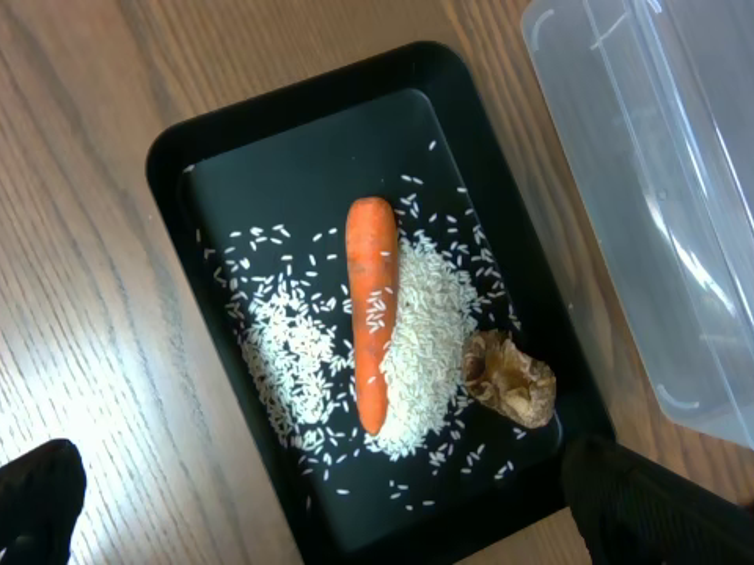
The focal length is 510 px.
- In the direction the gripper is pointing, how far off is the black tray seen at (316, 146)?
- roughly 0.247 meters
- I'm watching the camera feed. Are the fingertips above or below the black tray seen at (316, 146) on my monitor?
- below
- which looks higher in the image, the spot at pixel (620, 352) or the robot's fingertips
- the spot at pixel (620, 352)
